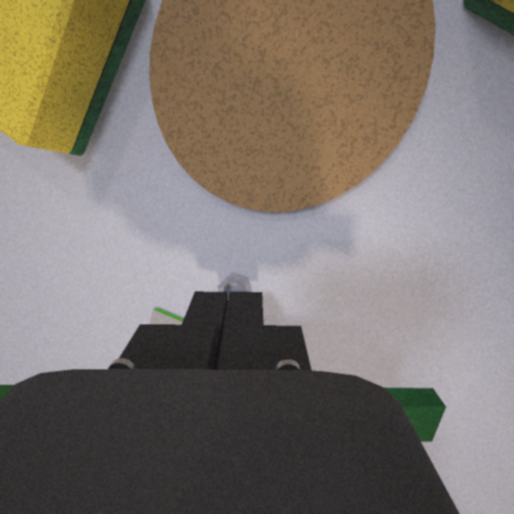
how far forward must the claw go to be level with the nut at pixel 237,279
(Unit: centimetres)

1.0 centimetres

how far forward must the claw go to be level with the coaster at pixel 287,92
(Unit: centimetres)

2.3 centimetres

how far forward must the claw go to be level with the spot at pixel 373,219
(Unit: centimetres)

1.0 centimetres

